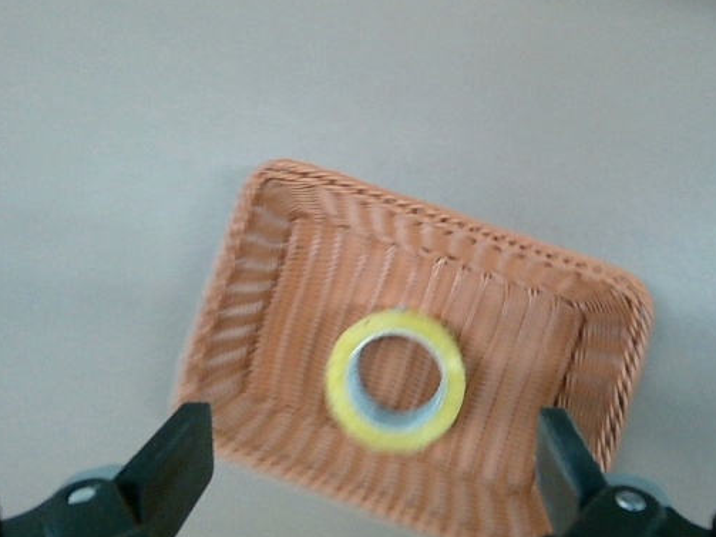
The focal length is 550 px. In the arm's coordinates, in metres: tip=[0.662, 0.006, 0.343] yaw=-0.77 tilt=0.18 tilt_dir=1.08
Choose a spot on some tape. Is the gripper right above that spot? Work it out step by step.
Tape: at (395, 381)
Going straight down, the gripper lands at: (418, 332)
Gap right in the image ≈ -0.023 m
Gap up in the image ≈ -0.045 m
Image right, in the arm's axes = (cos(yaw), sin(yaw)) = (cos(-0.77), sin(-0.77)) = (0.718, -0.696)
Image up, in the arm's axes = (-sin(yaw), cos(yaw)) = (0.696, 0.718)
Move = gap right × image right + gap up × image up = -0.023 × (0.718, -0.696) + (-0.045) × (0.696, 0.718) = (-0.048, -0.016) m
New position = tip + move = (0.662, 0.006) + (-0.048, -0.016) = (0.614, -0.010) m
Length of the move = √((-0.048)² + (-0.016)²) = 0.051 m
Lined up (within 0.02 m)? 0.051 ≥ 0.02, so no
